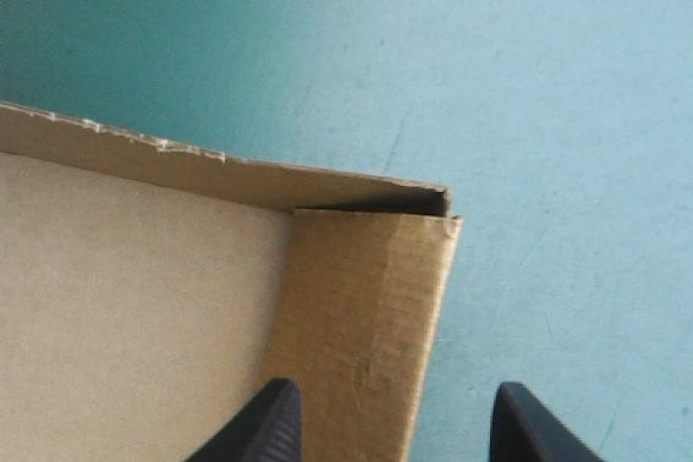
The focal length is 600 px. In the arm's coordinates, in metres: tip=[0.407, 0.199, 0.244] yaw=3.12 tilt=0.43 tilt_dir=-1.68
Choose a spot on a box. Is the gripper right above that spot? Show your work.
Box: pixel (367, 317)
Going straight down, the gripper lands at: (384, 382)
Gap right in the image ≈ -0.005 m
Gap up in the image ≈ 0.019 m
Image right, in the arm's axes = (cos(yaw), sin(yaw)) = (cos(3.12), sin(3.12)) = (-1.000, 0.022)
Image up, in the arm's axes = (-sin(yaw), cos(yaw)) = (-0.022, -1.000)
Move = gap right × image right + gap up × image up = -0.005 × (-1.000, 0.022) + 0.019 × (-0.022, -1.000) = (0.005, -0.019) m
New position = tip + move = (0.407, 0.199) + (0.005, -0.019) = (0.412, 0.180) m
Length of the move = √(0.005² + (-0.019)²) = 0.01965 m
Lined up (within 0.02 m)? 0.01965 < 0.02, so yes
